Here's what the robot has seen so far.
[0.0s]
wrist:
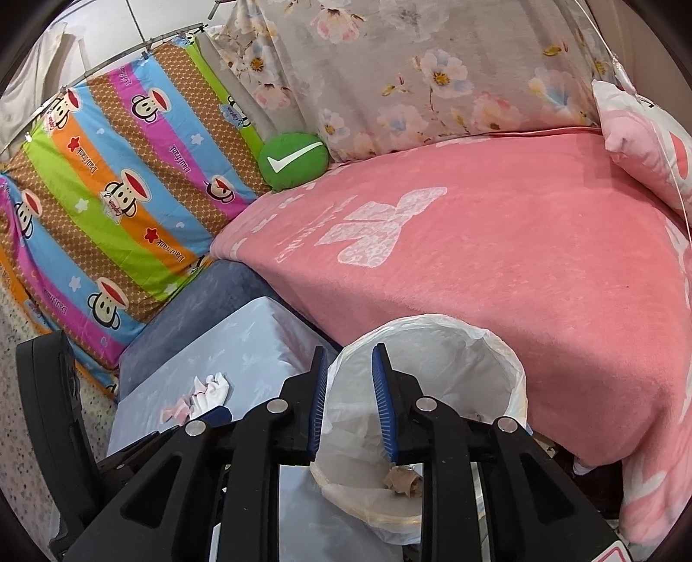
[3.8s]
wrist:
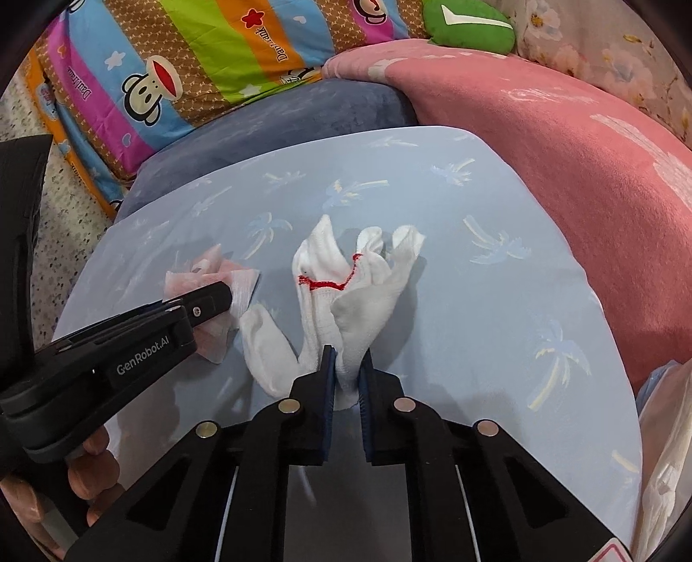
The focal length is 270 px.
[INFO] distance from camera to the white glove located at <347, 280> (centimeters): 14.2
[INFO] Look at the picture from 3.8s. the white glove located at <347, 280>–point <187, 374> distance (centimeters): 11.4
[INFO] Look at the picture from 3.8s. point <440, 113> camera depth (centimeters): 37.1
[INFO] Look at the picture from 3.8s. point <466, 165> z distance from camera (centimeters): 20.6
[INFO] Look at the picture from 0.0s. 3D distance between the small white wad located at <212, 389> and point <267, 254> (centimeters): 37.8
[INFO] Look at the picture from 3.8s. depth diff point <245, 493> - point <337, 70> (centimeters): -56.5
